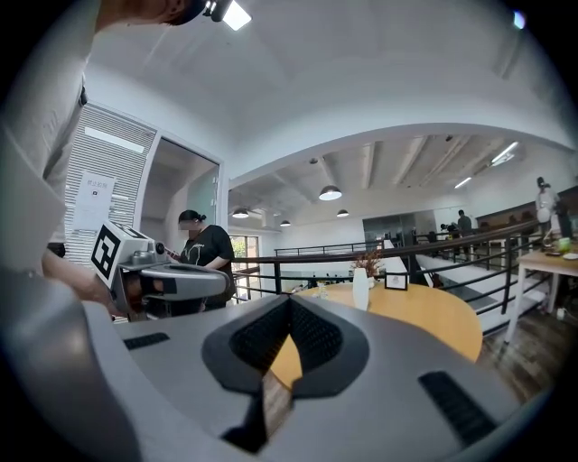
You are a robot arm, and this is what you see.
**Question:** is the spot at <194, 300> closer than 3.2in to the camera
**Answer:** No.

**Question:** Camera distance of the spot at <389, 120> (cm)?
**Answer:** Looks like 89cm.

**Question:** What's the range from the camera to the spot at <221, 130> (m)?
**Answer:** The camera is 1.57m from the spot at <221, 130>.

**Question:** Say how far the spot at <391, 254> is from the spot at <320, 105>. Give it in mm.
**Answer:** Roughly 1769mm in a straight line.

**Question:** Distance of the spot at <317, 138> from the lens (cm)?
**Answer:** Depth: 122cm.

